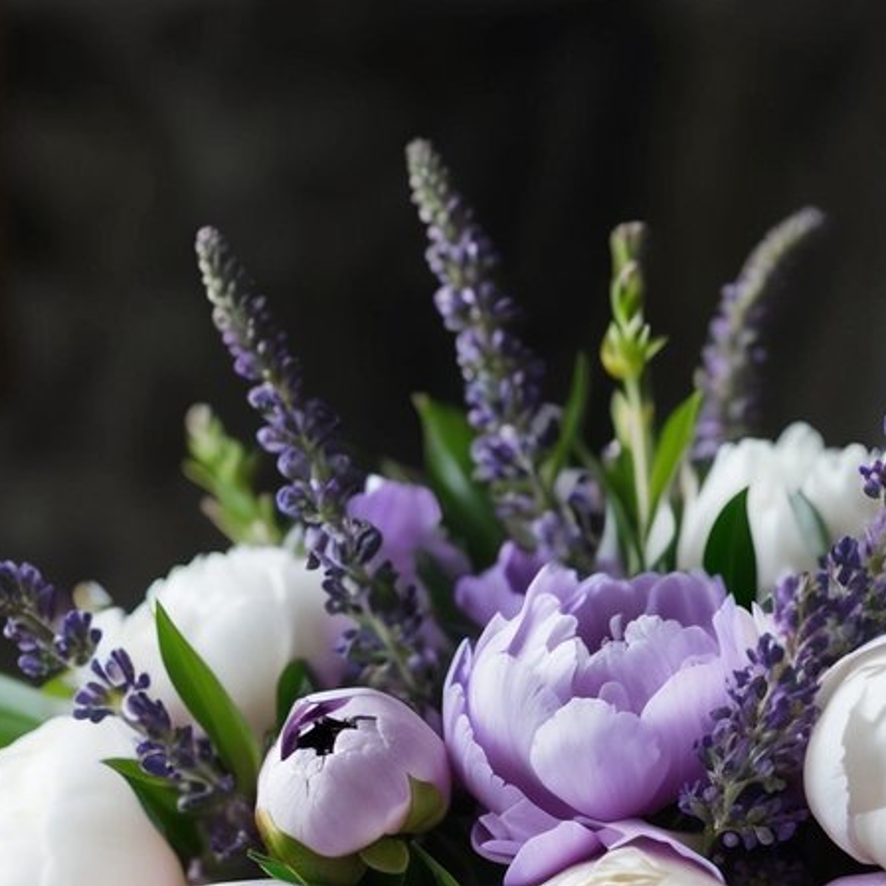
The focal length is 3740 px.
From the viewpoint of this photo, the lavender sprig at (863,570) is 1029 mm away.
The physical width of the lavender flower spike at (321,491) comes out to 23 mm.
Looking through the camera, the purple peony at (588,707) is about 1012 mm away.
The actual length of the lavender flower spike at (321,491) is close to 149 mm.
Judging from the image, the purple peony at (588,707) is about 99 mm long.
